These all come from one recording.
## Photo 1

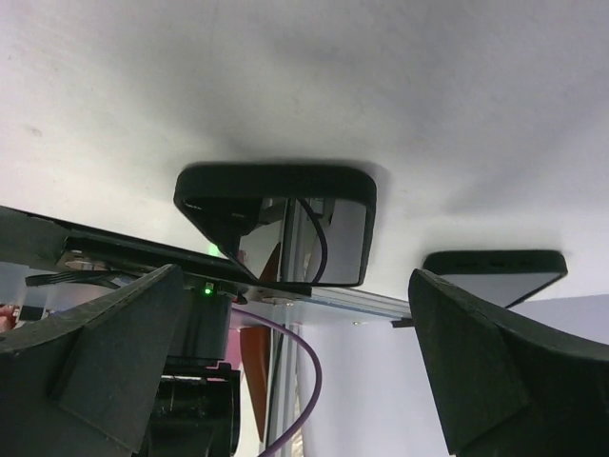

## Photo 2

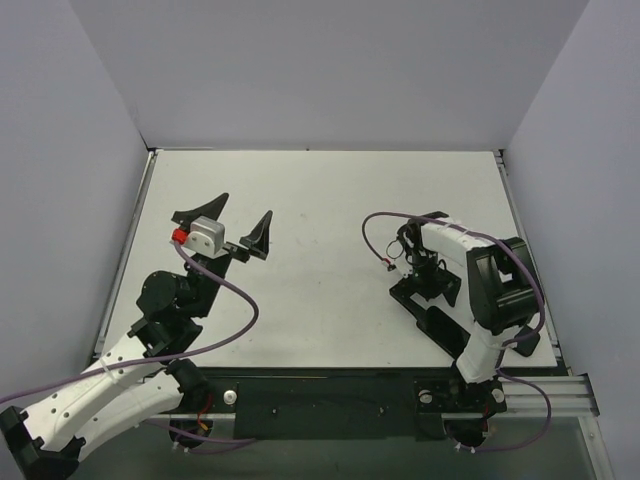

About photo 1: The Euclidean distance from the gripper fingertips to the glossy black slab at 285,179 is four centimetres.
